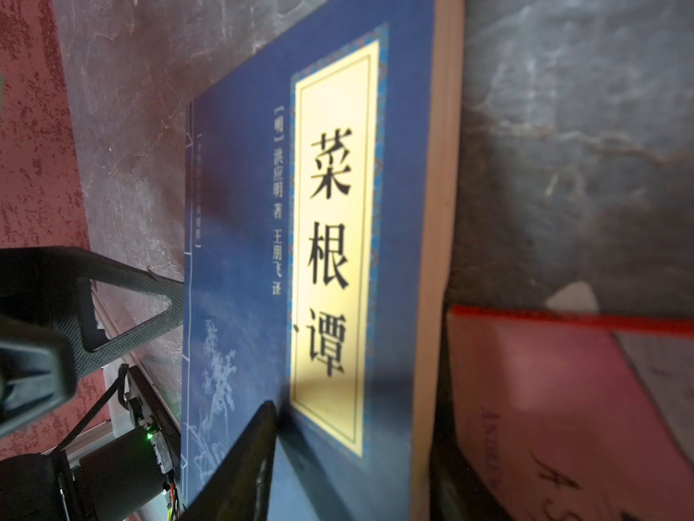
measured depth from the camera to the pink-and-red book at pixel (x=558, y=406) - 2.6 inches
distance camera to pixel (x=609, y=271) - 2.4 inches
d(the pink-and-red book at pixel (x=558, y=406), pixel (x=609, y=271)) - 1.2 inches
